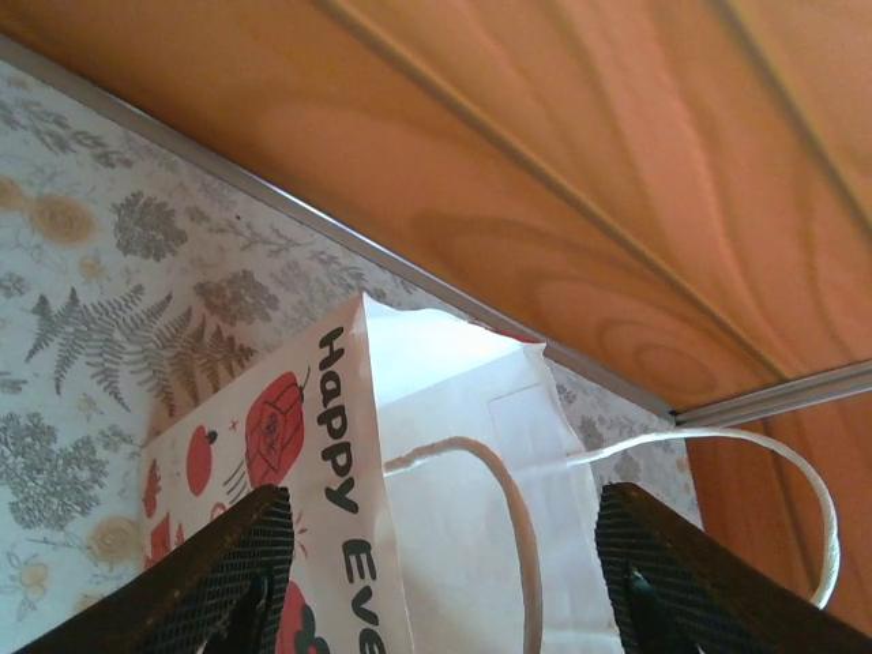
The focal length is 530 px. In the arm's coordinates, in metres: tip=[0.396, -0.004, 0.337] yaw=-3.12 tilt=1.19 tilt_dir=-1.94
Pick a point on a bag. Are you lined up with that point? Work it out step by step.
Bag: at (418, 371)
Where the gripper would land if lowered vertically: (53, 613)
Gap right in the picture ≈ 0.090 m
Gap up in the picture ≈ 0.106 m
Picture right, in the arm's axes = (cos(yaw), sin(yaw)) = (cos(-3.12), sin(-3.12)) = (-1.000, -0.022)
Picture up, in the arm's axes = (-sin(yaw), cos(yaw)) = (0.022, -1.000)
Move = gap right · picture right + gap up · picture up = 0.090 · (-1.000, -0.022) + 0.106 · (0.022, -1.000) = (-0.088, -0.108) m
Target = tip + move = (0.396, -0.004) + (-0.088, -0.108) = (0.308, -0.112) m
Distance to move = √((-0.088)² + (-0.108)²) = 0.139 m
Lined up (within 0.02 m)? 0.139 ≥ 0.02, so no
